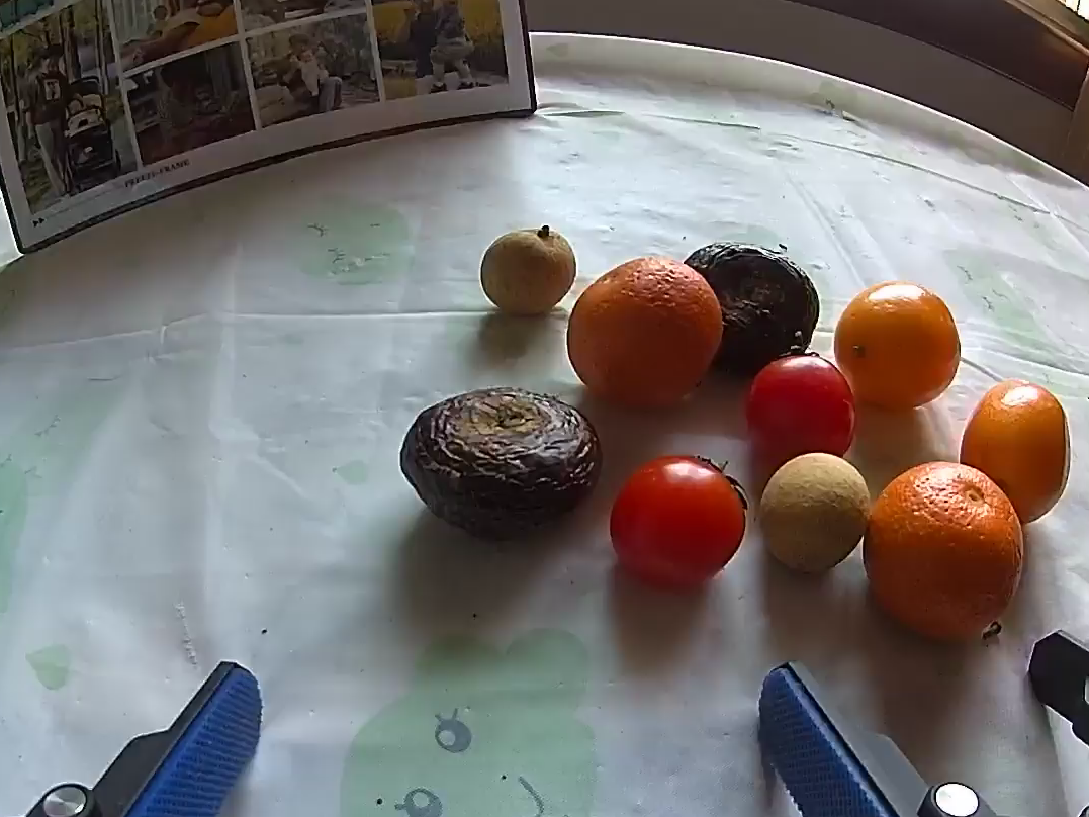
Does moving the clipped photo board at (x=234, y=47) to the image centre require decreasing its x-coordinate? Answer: no
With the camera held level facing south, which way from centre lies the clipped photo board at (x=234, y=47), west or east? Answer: east
